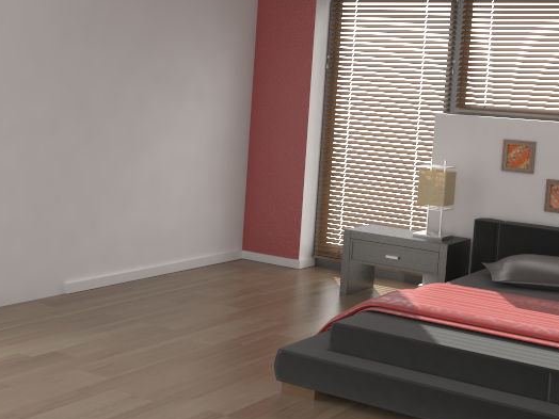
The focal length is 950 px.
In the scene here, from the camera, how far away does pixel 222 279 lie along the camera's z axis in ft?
20.9

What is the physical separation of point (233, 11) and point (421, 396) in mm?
3778

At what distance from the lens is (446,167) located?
233 inches

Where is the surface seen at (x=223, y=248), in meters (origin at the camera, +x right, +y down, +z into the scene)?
(-0.41, 0.29, 7.00)

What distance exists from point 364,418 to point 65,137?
256 cm

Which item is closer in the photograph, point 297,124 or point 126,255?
point 126,255

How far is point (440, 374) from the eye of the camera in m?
3.87

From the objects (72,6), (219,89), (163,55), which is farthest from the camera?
(219,89)

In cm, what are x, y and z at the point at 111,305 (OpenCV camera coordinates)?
(-96, 55, 541)

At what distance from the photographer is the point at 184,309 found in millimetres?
5443

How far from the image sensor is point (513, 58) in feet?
20.6

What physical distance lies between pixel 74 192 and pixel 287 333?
1541 mm

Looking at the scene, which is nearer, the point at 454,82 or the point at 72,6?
the point at 72,6

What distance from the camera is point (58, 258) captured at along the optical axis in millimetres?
5526

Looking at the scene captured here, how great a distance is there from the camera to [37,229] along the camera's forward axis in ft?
17.6

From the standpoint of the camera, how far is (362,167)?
6.84 metres

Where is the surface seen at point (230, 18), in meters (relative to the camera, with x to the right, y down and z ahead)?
(-0.35, -1.37, 6.72)

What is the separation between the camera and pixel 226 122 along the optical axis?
6.83 meters

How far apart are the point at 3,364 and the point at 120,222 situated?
189cm

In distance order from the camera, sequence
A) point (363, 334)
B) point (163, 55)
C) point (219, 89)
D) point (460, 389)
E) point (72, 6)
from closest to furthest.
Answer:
point (460, 389) < point (363, 334) < point (72, 6) < point (163, 55) < point (219, 89)

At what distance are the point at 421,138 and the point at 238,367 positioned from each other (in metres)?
2.76

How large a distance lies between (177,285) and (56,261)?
89cm
